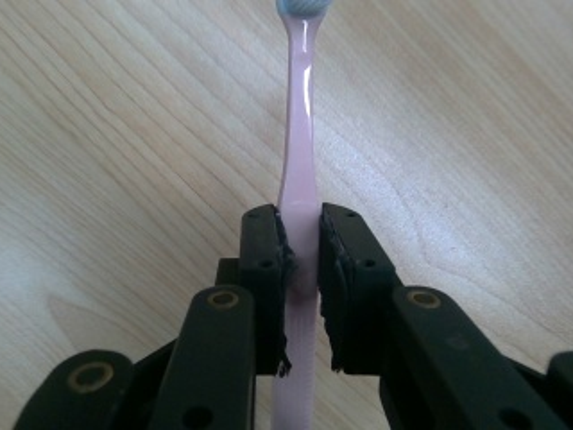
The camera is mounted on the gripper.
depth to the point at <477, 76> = 0.167 m
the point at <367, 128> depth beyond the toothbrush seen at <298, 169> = 0.071 m
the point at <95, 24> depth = 0.160 m
